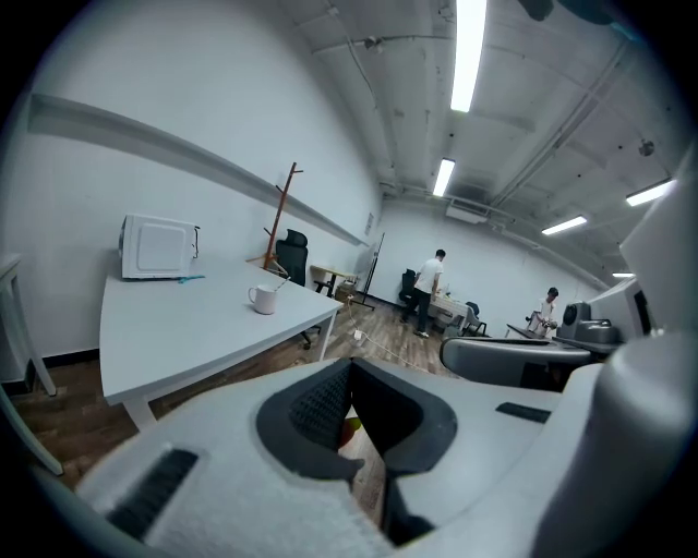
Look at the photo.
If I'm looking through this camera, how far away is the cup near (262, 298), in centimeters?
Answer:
approximately 54.8 centimeters
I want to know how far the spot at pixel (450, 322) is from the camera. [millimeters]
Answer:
approximately 3417 millimeters
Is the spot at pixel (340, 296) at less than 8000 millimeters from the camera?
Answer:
yes
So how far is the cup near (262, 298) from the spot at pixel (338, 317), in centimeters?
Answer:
approximately 222.8 centimeters
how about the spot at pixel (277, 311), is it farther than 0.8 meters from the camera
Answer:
no
